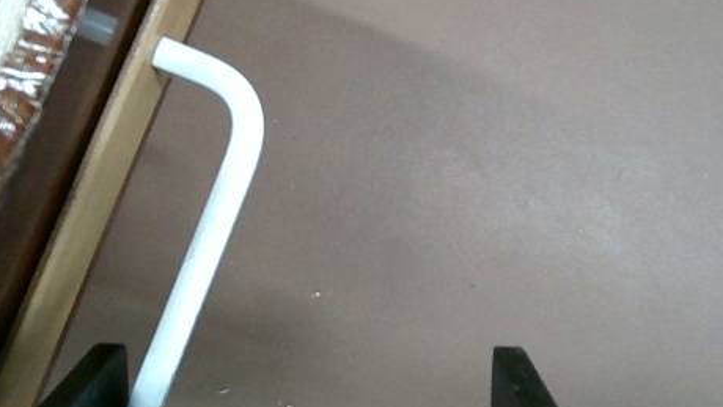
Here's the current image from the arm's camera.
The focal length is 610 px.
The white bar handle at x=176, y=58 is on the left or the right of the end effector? Left.
